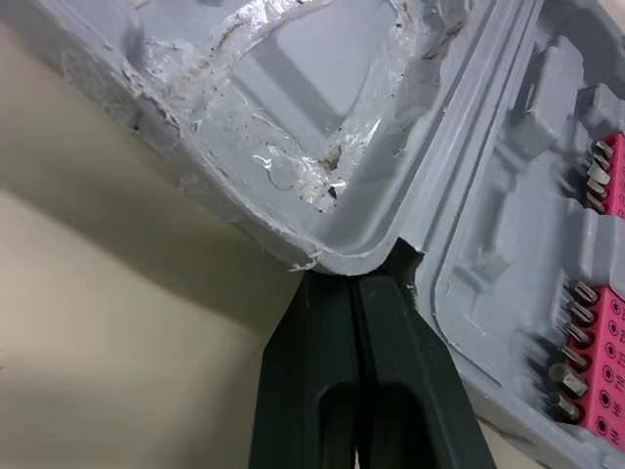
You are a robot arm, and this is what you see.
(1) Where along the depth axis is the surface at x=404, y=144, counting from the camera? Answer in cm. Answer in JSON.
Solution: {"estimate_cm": 9.4}
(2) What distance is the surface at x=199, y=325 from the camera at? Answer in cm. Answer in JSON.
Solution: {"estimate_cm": 8.9}
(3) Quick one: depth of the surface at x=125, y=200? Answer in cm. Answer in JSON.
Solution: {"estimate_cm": 8.8}
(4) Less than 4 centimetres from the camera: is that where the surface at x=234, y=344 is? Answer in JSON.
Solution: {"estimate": false}
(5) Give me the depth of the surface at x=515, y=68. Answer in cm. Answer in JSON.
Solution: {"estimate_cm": 12.8}
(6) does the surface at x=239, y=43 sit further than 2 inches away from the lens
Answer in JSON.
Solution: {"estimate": true}
